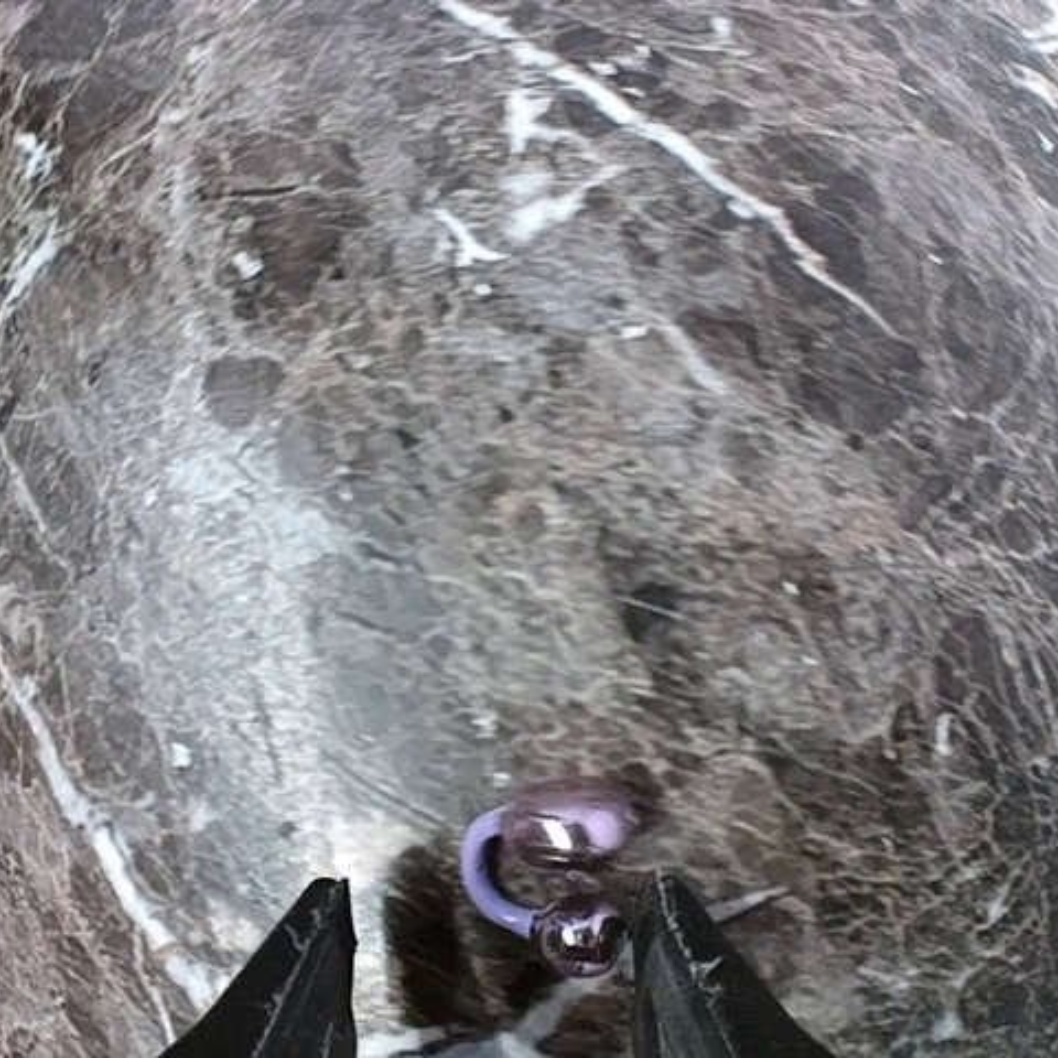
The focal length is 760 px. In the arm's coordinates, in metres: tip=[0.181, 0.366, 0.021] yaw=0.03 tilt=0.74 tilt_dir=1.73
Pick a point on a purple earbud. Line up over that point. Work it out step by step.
Purple earbud: pixel (567, 825)
Spot straight below the gripper: (502, 898)
Offset right in the picture ≈ 0.009 m
Offset up in the picture ≈ 0.012 m
Picture right, in the arm's axes = (cos(yaw), sin(yaw)) = (cos(0.03), sin(0.03)) = (1.000, 0.030)
Picture up, in the arm's axes = (-sin(yaw), cos(yaw)) = (-0.030, 1.000)
Move = offset right × picture right + offset up × picture up = 0.009 × (1.000, 0.030) + 0.012 × (-0.030, 1.000) = (0.009, 0.012) m
New position = tip + move = (0.181, 0.366) + (0.009, 0.012) = (0.190, 0.378) m
Distance to move = √(0.009² + 0.012²) = 0.015 m
Lined up already (within 0.02 m)? 0.015 < 0.02, so yes
